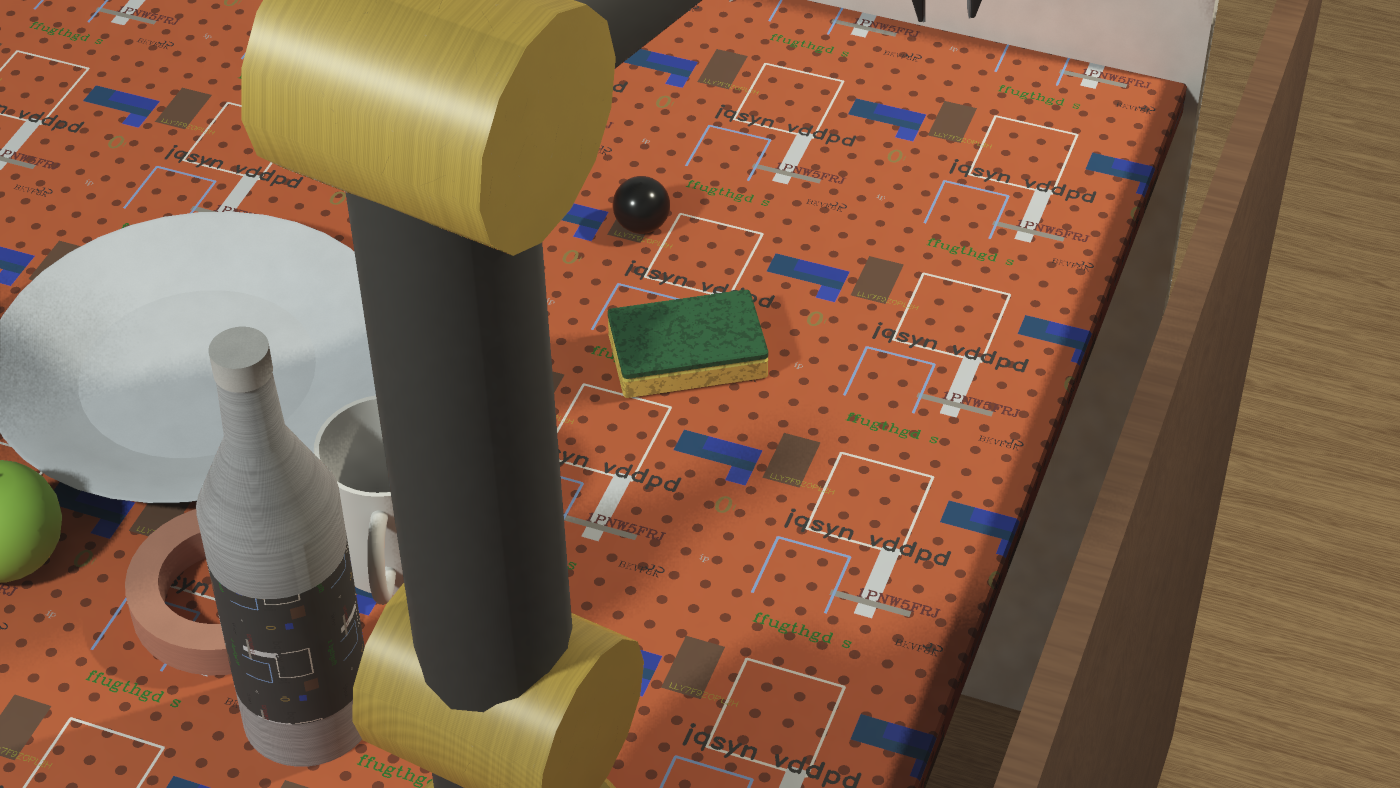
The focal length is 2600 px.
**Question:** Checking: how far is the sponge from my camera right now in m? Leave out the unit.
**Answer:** 1.69

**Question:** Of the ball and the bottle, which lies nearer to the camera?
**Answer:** bottle

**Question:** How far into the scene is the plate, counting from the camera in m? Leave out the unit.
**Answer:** 1.73

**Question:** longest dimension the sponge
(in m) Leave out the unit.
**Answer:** 0.10

